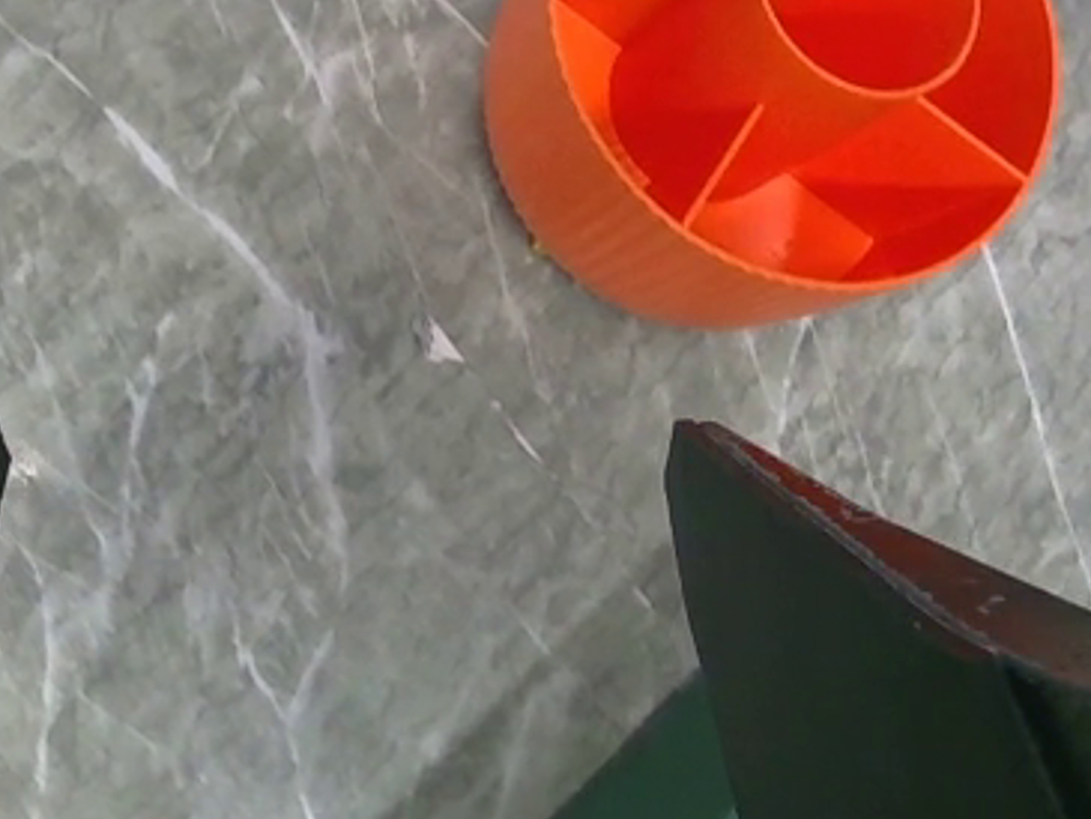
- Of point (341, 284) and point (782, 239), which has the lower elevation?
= point (341, 284)
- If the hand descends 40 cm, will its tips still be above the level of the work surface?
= No.
